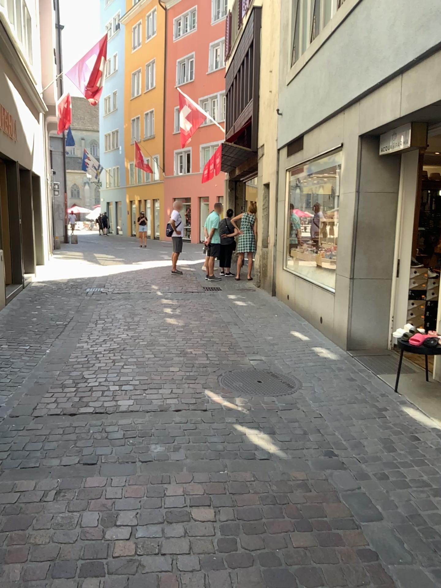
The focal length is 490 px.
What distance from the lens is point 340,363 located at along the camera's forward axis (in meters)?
4.88

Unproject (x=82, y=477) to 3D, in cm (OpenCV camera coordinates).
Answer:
(-74, 99, 263)

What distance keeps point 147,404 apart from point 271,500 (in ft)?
4.90

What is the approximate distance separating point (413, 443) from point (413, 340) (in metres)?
1.11

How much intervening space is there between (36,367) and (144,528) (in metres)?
2.71

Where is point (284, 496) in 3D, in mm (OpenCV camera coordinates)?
(322, 1037, 2506)

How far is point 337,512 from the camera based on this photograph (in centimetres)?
240

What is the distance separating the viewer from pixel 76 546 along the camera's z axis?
2082 millimetres

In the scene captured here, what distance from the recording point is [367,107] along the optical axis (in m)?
4.63

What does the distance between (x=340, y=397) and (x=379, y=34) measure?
3111 mm

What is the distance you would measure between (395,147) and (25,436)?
3.82m

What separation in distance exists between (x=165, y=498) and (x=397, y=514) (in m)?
1.14

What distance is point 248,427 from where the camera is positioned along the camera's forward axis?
3348mm

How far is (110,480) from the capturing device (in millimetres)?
2617

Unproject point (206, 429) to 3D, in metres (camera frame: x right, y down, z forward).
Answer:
(-0.10, 0.92, 3.29)

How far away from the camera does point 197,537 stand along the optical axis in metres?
2.15

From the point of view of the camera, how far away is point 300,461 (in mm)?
2891

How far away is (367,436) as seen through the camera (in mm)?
3244
